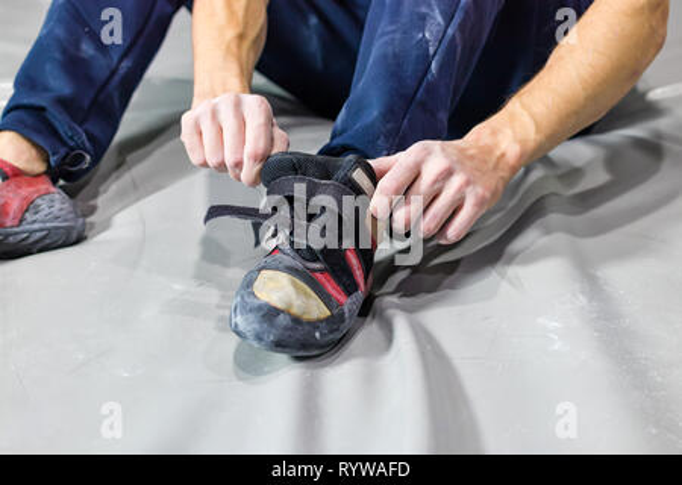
**Camera-to-black and red climbing shoe located at <306, 253> range?**
The black and red climbing shoe located at <306, 253> sits about 40.9 in away.

**Is the shoe tongue located at <320, 172>'s width bigger than 7 in? Answer yes or no.**
No.

